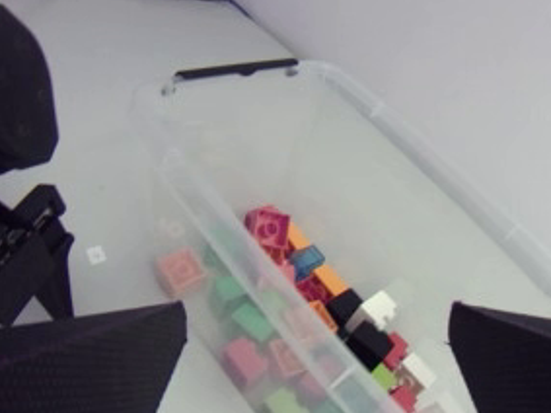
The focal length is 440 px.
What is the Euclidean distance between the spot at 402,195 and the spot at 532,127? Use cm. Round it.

Roughly 29 cm

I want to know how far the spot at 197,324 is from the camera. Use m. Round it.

Roughly 0.34 m

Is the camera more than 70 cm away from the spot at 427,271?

No

